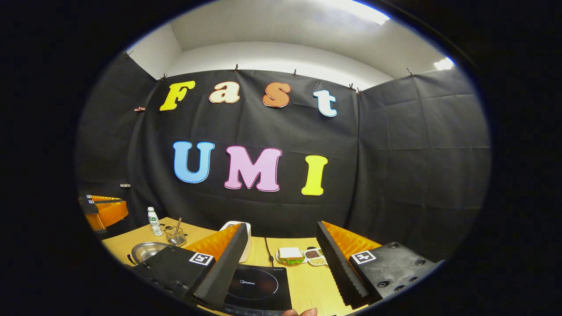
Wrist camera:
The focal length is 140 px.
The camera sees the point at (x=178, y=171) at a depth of 80.2 cm.
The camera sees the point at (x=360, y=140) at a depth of 109.9 cm.
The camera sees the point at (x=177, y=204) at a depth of 78.4 cm.
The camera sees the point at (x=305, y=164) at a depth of 99.8 cm.
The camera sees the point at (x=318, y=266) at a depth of 43.5 cm.
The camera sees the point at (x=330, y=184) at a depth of 100.4 cm.
